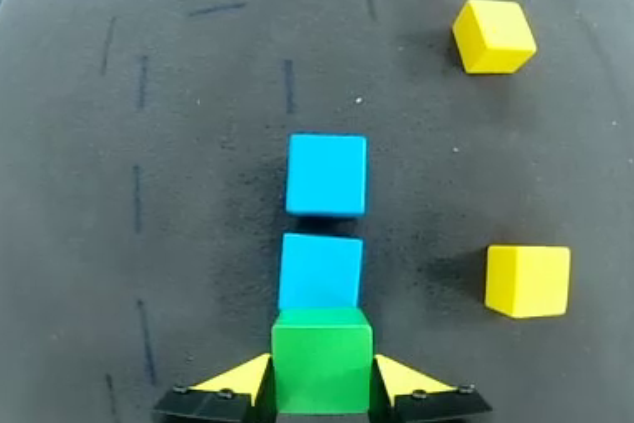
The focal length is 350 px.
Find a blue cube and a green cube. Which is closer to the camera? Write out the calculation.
Blue cube: pixel (326, 162), depth: about 13.1 cm
Green cube: pixel (323, 345), depth: about 9.7 cm
Compare the depths: 9.7 < 13.1
Closer: green cube
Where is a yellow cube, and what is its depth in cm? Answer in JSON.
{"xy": [526, 285], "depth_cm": 12.5}
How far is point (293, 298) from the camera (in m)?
0.129
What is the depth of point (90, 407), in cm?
16.1
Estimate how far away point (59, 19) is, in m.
0.173
